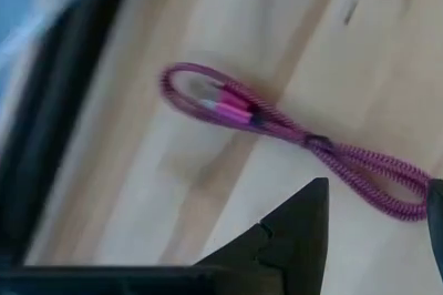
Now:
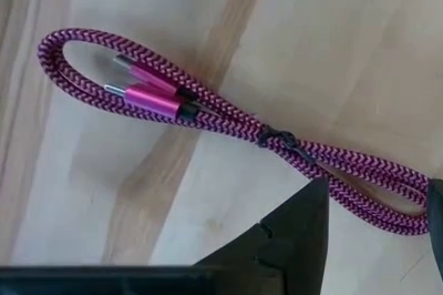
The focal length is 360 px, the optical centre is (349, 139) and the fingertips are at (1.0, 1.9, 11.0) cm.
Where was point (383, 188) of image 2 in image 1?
[391, 181]
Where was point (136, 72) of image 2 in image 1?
[222, 93]
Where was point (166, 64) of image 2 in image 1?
[244, 87]
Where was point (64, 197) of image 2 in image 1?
[150, 189]
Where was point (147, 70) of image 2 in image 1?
[229, 91]
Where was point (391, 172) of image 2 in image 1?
[399, 168]
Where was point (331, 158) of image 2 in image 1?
[354, 155]
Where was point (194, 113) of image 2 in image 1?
[258, 122]
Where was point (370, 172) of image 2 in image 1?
[382, 168]
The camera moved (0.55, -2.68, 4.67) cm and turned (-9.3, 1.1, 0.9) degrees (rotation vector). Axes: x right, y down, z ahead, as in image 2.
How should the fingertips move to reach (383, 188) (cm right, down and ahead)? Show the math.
Same point in image 1: (391, 181)
Lens distortion: small
Without the rotation = (391, 181) rotated by (9.3, -1.1, -0.9) degrees = (384, 122)
Disparity in y = 122 − 188 = -66 px
Pixels from centre = 122 − 139 = -17 px
Depth = (focal length × move down − pixels from centre × move ahead) / disparity = (360 × (-2.68) − (-17) × 4.67) / (-66) = (-964.8 − (-79.39)) / (-66) = -885.41 / (-66) = 13.4 cm
Right of the camera = (x − centre x) × depth / focal length = (383 − 349) × 13.4 / 360 = 1.3 cm
Down from the camera = (y − centre y) × depth / focal length = (188 − 139) × 13.4 / 360 = 1.8 cm
From the fingertips = (right, down, depth) − fingertips = (1.3, 1.8, 13.4) − (1.0, 1.9, 11.0) = (0.3, -0.1, 2.4) cm
If I closed now, would that point be between the fingertips? no
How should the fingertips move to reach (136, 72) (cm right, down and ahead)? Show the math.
Same point in image 1: (222, 93)
Lens distortion: small
Without the rotation = (222, 93) rotated by (9.3, -1.1, -0.9) degrees = (208, 33)
Disparity in x = 208 − 136 = 72 px
Pixels from centre = 208 − 349 = -141 px
Depth = (focal length × move right − pixels from centre × move ahead) / disparity = (360 × 0.55 − (-141) × 4.67) / 72 = (198 − (-658.47)) / 72 = 856.47 / 72 = 11.9 cm
Right of the camera = (x − centre x) × depth / focal length = (136 − 349) × 11.9 / 360 = -7.0 cm
Down from the camera = (y − centre y) × depth / focal length = (72 − 139) × 11.9 / 360 = -2.2 cm
From the fingertips = (right, down, depth) − fingertips = (-7.0, -2.2, 11.9) − (1.0, 1.9, 11.0) = (-8.0, -4.1, 0.9) cm
If I closed now, would that point be between the fingertips? no
